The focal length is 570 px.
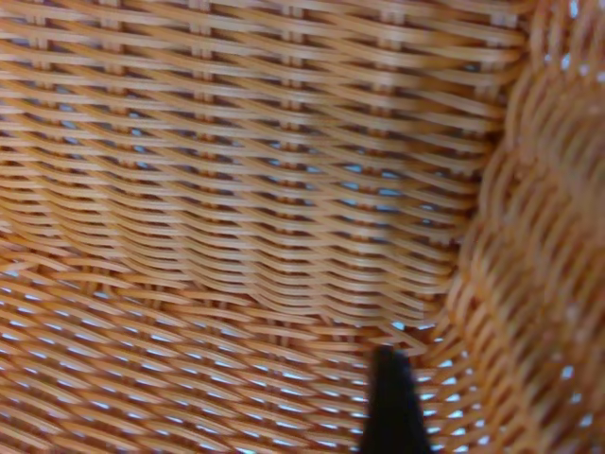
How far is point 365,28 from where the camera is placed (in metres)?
0.155
